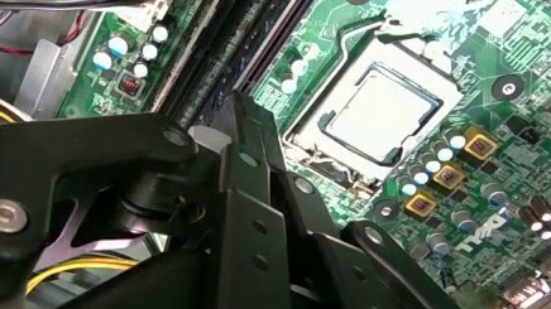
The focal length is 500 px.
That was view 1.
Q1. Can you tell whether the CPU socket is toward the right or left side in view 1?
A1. right

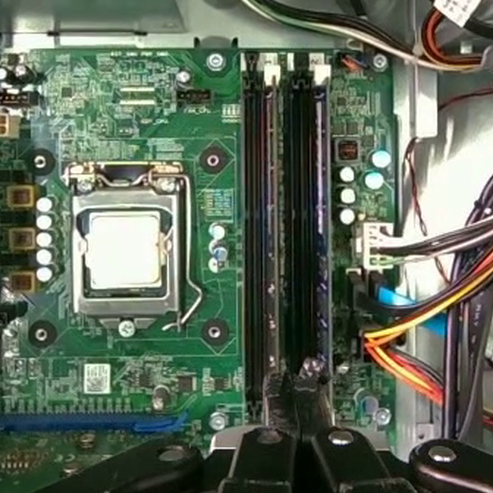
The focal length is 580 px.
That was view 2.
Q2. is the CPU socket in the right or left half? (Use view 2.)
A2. left

